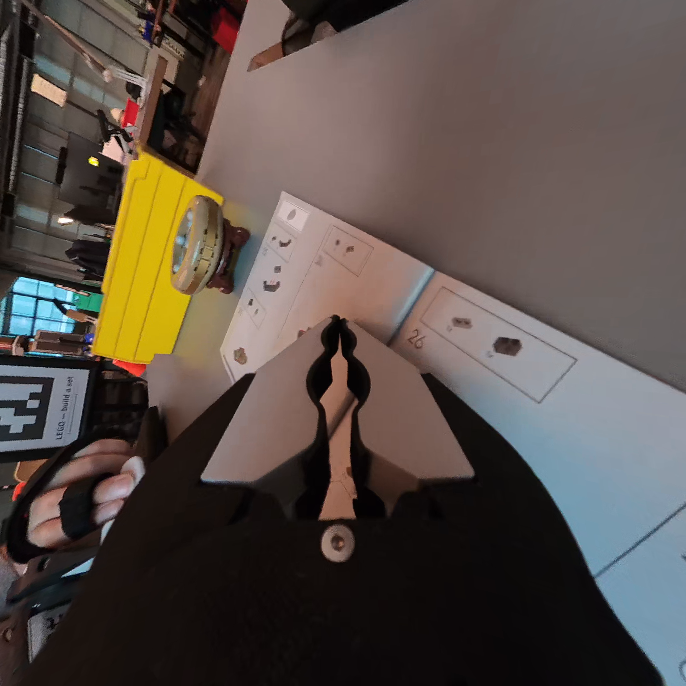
<question>If I'm looking through this camera, how far away is the spot at column 203, row 0?
A) 1995 millimeters
B) 3322 millimeters</question>
<answer>B) 3322 millimeters</answer>
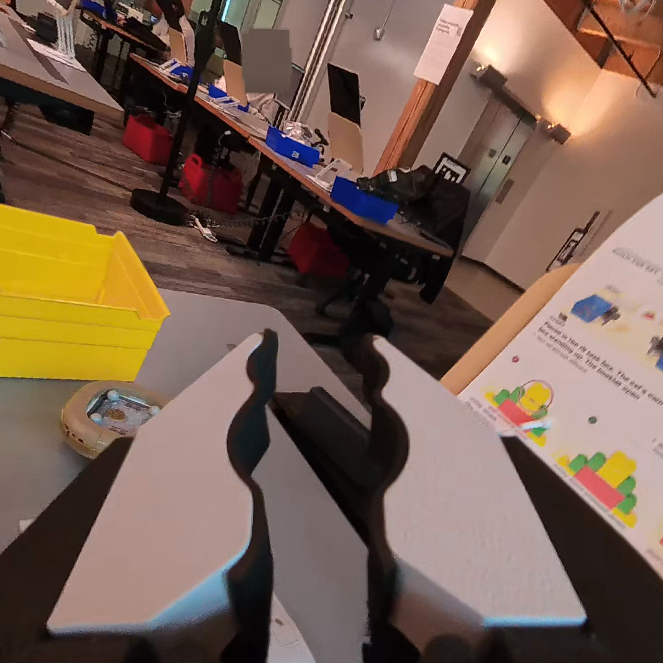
<question>If I'm looking through this camera, how far away is the spot at column 501, row 392?
A) 231 millimeters
B) 1808 millimeters
C) 459 millimeters
D) 911 millimeters</question>
<answer>C) 459 millimeters</answer>
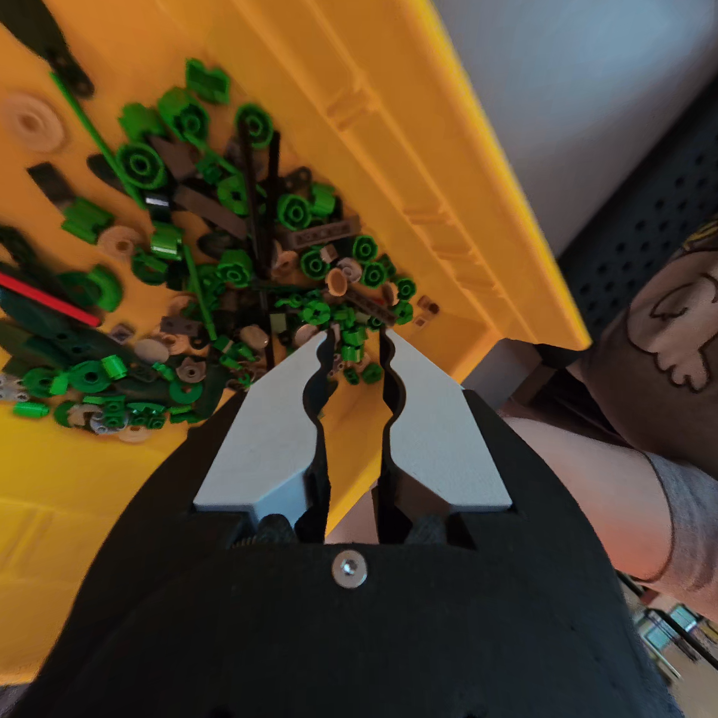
<question>If I'm looking through this camera, how far away is the spot at column 417, row 123?
A) 135 millimeters
B) 56 millimeters
C) 87 millimeters
D) 37 millimeters</question>
<answer>C) 87 millimeters</answer>
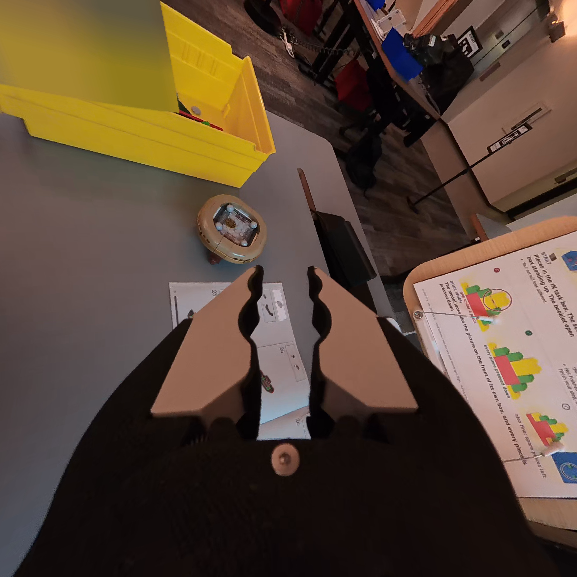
<question>If I'm looking through this camera, how far away is the spot at column 255, row 246?
A) 507 millimeters
B) 345 millimeters
C) 745 millimeters</question>
<answer>B) 345 millimeters</answer>
